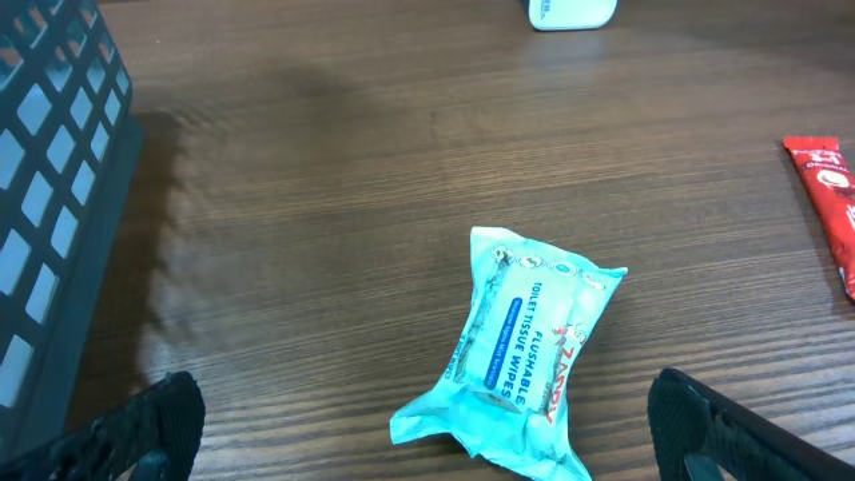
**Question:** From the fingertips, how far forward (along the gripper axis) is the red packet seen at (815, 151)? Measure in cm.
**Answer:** ~23.7 centimetres

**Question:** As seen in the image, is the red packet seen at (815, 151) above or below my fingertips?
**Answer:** above

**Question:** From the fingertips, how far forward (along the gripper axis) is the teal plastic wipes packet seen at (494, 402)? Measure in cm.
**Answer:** ~5.5 centimetres

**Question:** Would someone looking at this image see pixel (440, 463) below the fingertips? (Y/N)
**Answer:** Y

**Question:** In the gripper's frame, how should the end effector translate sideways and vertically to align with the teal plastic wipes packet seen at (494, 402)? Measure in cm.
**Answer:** right 2.7 centimetres, then down 6.1 centimetres

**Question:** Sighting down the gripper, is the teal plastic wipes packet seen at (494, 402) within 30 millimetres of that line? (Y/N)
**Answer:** N

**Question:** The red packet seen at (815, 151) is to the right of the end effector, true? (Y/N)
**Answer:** Y

